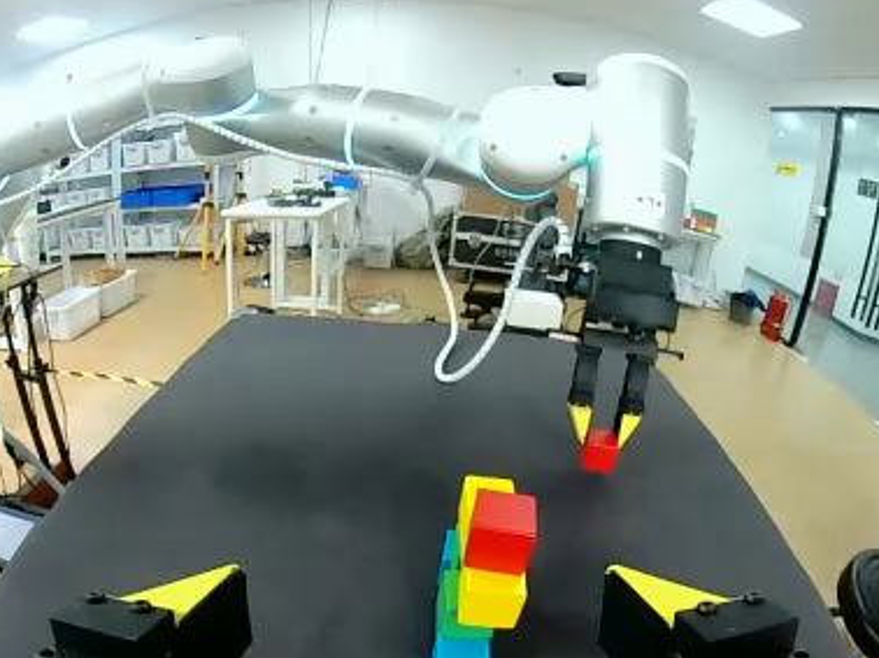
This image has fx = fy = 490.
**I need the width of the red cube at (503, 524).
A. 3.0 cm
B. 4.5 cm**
A

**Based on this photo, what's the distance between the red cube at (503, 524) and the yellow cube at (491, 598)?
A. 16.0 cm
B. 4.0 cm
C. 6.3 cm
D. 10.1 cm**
B

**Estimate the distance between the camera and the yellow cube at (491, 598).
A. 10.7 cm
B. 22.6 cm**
B

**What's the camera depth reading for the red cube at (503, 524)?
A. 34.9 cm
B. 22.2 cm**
B

